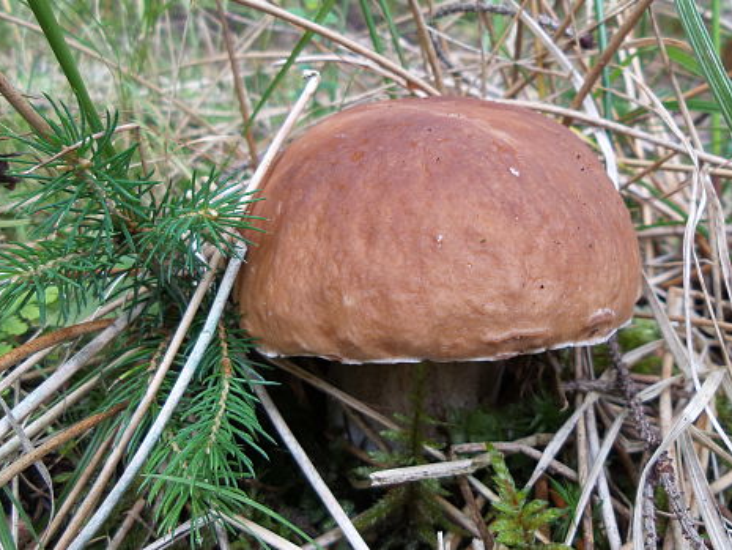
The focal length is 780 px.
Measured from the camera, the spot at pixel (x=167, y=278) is 204 millimeters away.
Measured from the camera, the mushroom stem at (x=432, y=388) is 254 millimeters away.
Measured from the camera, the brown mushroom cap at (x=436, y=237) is 194 millimeters away.
